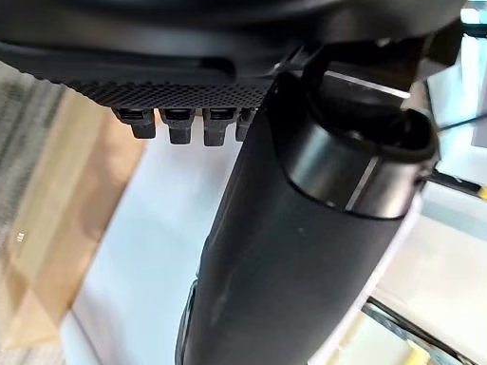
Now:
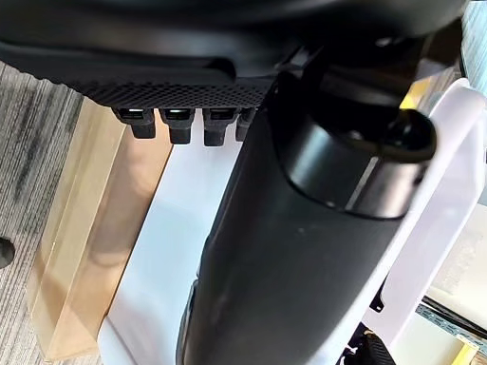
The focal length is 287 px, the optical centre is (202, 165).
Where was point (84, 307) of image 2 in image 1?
[49, 296]
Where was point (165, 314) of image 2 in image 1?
[124, 304]
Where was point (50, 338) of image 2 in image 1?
[12, 325]
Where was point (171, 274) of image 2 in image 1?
[132, 267]
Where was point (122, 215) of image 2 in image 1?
[91, 210]
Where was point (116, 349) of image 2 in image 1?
[76, 338]
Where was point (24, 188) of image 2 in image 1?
out of view
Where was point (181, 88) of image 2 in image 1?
on the gripper
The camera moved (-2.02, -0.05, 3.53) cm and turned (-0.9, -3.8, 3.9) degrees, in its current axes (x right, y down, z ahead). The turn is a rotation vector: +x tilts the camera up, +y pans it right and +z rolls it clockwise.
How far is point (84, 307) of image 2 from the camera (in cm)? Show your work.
In image 1: (49, 296)
Lens distortion: small
Corrected for the turn = (49, 296) rotated by (0.9, 3.8, -3.9) degrees = (82, 296)
Parallax in y = 296 − 307 = -11 px
Pixels from centre = 296 − 165 = 131 px
Depth = (focal length × move down − pixels from centre × move ahead) / parallax = (287 × (-0.05) − 131 × 3.53) / (-11) = (-14.35 − 462.43) / (-11) = -476.78 / (-11) = 43.3 cm
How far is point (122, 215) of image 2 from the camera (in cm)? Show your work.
In image 1: (91, 210)
Lens distortion: small
Corrected for the turn = (91, 210) rotated by (0.9, 3.8, -3.9) degrees = (116, 211)
Parallax in x = 116 − 122 = -6 px, too small to triangulate
Depth ≈ 42.4 cm
